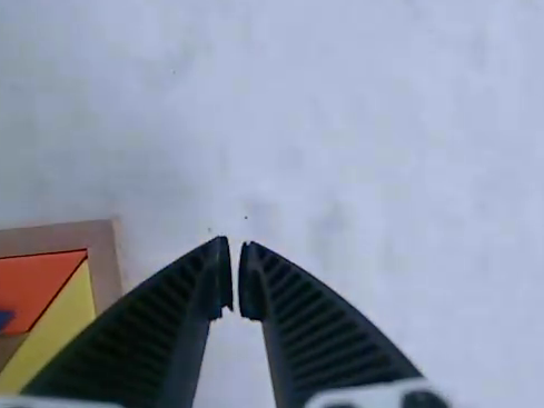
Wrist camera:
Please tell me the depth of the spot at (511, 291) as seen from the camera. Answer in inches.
6.4 in
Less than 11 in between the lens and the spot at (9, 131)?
Yes
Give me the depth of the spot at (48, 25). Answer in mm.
156 mm
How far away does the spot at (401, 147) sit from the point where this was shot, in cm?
15.7 cm
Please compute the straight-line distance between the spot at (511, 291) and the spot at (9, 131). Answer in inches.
6.7 in
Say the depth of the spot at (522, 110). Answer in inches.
6.1 in
